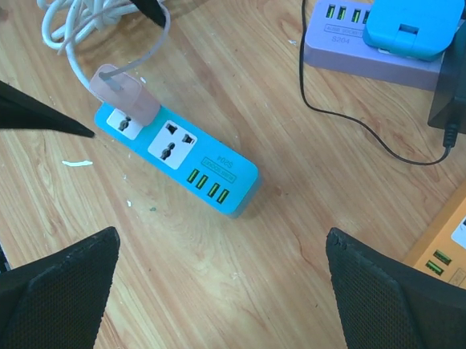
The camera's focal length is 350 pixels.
### As seen in the frame, should the teal power strip at <187, 154> be carried up or down to reach the pink plug at <121, 91>?
1) up 2) down
1)

### The gripper should line up with the pink plug at <121, 91>; which way should it move sideways?
1) left 2) right
1)

### What lateral direction should the gripper take to approach the teal power strip at <187, 154>?
1) left 2) right
1)

